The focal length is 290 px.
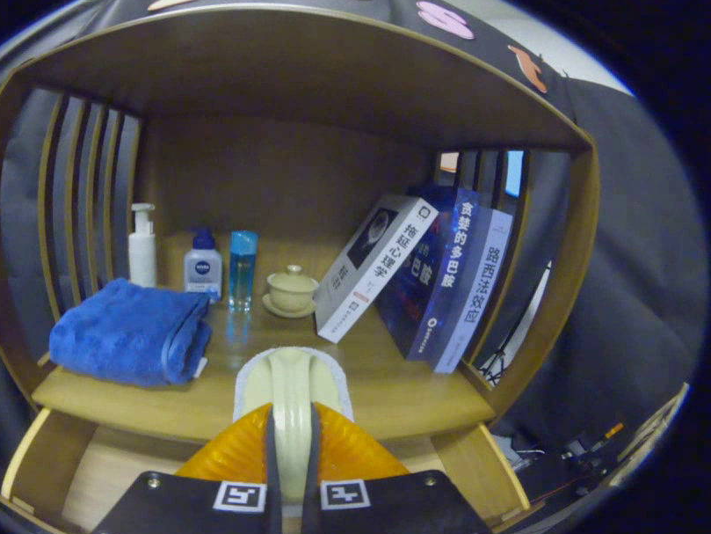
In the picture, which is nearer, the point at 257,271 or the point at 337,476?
the point at 337,476

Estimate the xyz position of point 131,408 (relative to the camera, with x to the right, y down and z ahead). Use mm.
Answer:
(-204, 150, 176)

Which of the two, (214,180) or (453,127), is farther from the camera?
(214,180)

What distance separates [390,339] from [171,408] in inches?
12.91

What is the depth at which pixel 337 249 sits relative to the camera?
530mm

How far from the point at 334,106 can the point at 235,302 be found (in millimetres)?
372

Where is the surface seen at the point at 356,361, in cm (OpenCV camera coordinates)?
(0.4, 13.9, 35.7)

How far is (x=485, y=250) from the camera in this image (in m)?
0.318

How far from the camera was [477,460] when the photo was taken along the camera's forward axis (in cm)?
25.6

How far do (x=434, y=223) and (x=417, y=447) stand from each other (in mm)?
364

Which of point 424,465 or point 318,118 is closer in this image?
point 424,465

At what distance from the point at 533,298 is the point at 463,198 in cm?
91.2

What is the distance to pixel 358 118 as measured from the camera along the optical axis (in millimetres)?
387

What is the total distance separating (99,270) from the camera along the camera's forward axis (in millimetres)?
282

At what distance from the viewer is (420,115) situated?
32.9 centimetres

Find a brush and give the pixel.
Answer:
(291, 384)

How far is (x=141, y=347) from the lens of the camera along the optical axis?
20.1cm

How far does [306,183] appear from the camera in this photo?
47.0 centimetres
